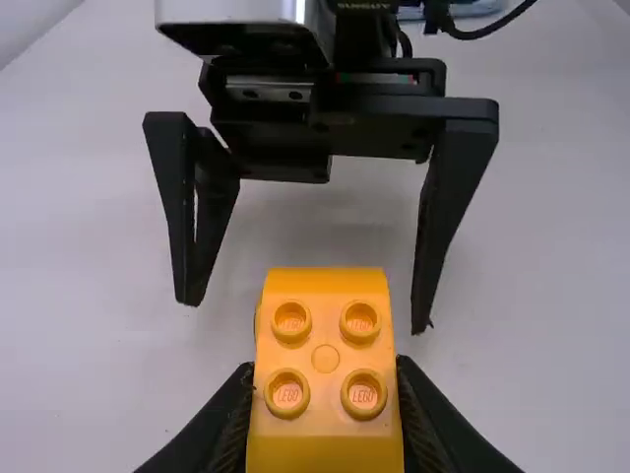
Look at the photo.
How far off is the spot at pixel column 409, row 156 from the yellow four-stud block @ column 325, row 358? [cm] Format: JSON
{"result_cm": 11.8}

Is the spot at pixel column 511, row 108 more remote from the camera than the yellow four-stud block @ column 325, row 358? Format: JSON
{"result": true}

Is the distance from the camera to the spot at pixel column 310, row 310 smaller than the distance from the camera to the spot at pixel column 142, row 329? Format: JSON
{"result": true}

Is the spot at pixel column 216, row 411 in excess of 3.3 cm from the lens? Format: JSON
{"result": true}

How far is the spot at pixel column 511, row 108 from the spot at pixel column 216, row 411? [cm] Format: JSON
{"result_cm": 31.0}

